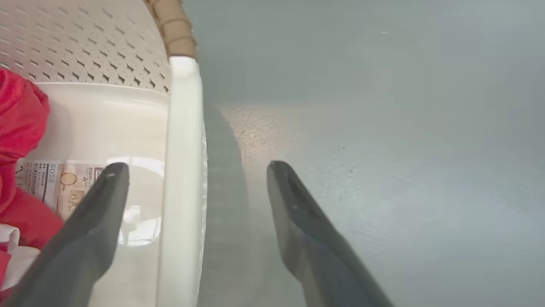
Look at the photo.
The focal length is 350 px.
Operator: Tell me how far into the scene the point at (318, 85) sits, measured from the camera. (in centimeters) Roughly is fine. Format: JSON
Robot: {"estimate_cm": 26}
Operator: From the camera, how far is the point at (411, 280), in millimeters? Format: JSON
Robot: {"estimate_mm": 239}
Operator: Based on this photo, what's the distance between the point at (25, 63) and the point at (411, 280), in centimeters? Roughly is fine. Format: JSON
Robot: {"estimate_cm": 29}
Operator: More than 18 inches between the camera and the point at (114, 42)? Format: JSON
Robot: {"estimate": false}
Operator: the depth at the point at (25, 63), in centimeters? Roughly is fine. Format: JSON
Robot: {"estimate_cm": 22}
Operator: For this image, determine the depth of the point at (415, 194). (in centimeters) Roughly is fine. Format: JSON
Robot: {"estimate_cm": 25}
